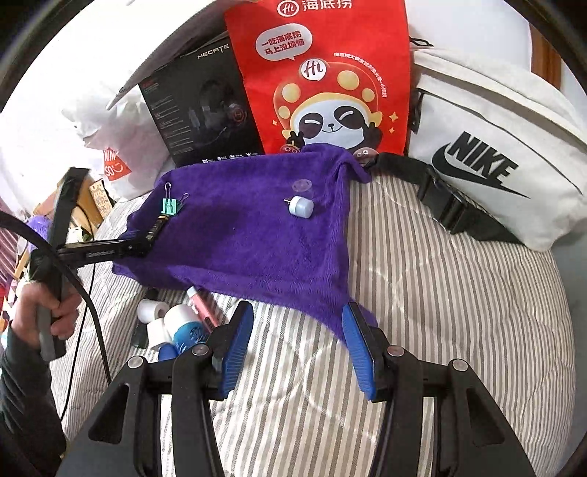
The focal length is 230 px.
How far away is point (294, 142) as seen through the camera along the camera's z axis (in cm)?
31.5

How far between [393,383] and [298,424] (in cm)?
13.2

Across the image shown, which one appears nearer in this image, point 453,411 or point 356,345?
point 453,411

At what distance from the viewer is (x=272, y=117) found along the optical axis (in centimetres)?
29.2

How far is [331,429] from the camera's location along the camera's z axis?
0.136m

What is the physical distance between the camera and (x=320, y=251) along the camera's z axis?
237 mm

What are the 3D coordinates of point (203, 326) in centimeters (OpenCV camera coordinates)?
(-8.9, 7.2, 19.0)

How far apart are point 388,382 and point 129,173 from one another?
0.515 meters

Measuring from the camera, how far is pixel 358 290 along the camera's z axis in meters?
0.209

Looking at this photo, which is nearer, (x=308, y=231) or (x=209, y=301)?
(x=209, y=301)

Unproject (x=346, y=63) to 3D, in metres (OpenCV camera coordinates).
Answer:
(0.061, -0.235, 0.209)

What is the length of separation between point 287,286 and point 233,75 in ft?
1.011

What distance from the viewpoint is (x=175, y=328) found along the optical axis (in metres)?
0.178

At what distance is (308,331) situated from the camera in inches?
7.53

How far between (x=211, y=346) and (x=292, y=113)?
12.14 inches

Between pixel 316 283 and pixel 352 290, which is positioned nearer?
pixel 316 283

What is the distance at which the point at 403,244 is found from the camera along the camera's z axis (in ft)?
0.755

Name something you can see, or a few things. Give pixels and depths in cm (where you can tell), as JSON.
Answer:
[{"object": "white Nike bag", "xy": [488, 147]}, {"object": "purple towel", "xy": [257, 239], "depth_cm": 26.4}, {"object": "red panda bag", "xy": [327, 81], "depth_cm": 23.3}, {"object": "black headset box", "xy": [198, 110], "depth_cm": 30.5}, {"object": "striped quilt", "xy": [422, 279], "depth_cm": 20.0}]
